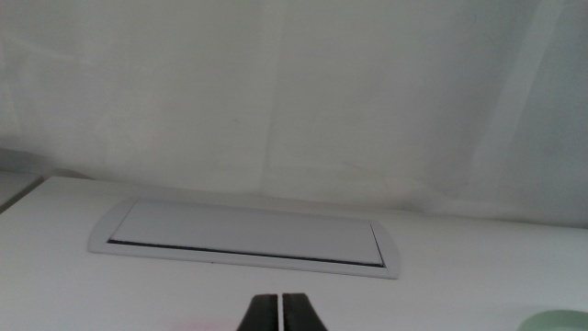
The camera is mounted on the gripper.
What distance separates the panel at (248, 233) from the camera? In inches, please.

About 19.5 in.

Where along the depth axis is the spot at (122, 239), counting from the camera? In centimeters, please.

About 45.5 cm from the camera.

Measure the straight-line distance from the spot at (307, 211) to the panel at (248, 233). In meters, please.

Somewhere around 0.104 m.

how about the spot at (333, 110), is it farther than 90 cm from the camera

no

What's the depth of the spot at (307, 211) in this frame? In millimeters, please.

I'd estimate 568 mm.

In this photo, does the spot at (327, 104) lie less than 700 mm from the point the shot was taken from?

yes

